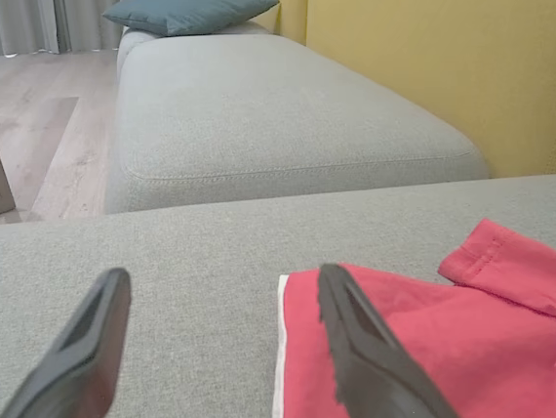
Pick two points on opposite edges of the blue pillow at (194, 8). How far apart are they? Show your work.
Physical size: about 65.9 cm
Edge pixels: (104, 17), (277, 0)
Apparent size = sqrt((277 - 104)^2 + (17 - 0)^2) = 174 px
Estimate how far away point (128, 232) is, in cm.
43.0
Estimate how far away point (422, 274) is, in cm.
34.0
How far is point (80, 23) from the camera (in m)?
3.44
